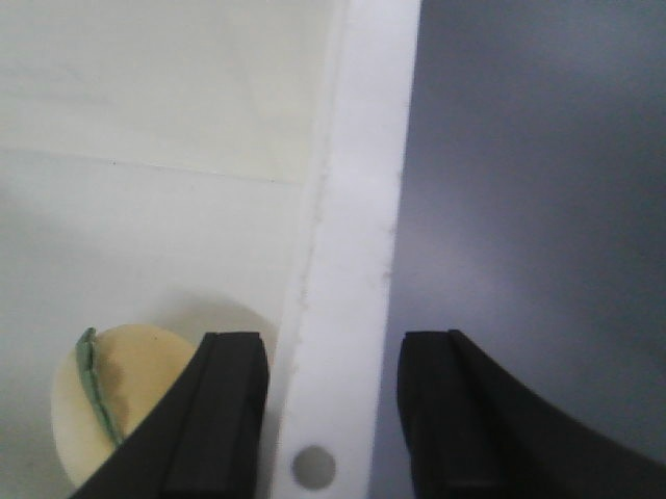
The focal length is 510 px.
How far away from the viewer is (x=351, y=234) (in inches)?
3.69

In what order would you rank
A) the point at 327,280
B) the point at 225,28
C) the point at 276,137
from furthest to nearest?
the point at 276,137 > the point at 225,28 > the point at 327,280

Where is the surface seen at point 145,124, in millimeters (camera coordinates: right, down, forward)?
(-104, -60, 287)

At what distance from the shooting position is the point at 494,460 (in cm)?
6.6

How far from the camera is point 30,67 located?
24.5 centimetres

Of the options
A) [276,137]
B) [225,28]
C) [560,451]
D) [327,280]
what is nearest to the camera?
[560,451]

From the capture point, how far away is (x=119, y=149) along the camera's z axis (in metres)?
0.321

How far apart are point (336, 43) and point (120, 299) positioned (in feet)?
0.827

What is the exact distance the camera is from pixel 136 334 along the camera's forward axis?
0.812 feet

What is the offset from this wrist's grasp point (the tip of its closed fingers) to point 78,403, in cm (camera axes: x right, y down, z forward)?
(-11.0, 4.5, 10.5)

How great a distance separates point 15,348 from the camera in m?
0.309

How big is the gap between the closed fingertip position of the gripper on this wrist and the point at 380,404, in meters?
0.240

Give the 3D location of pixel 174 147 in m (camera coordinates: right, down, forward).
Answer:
(-0.094, -0.051, 0.309)

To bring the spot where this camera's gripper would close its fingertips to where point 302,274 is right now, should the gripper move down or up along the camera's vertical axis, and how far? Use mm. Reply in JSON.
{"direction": "up", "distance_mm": 22}

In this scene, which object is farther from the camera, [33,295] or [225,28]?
[33,295]

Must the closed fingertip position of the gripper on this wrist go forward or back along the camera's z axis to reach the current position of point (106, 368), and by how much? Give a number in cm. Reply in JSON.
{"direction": "forward", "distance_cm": 11.3}

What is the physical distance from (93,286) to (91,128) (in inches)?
3.80

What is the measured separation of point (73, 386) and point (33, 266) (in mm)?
132

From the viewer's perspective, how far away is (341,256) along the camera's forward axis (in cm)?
9.2

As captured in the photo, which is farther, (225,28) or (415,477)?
(225,28)

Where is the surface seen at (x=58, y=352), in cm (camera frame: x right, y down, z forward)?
(-16.0, 7.1, 30.4)

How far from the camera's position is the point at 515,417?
7.4cm

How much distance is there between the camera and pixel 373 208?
9.6cm

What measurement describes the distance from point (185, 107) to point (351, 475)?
0.227 m

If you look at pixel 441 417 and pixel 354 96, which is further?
pixel 354 96

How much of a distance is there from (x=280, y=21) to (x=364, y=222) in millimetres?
122
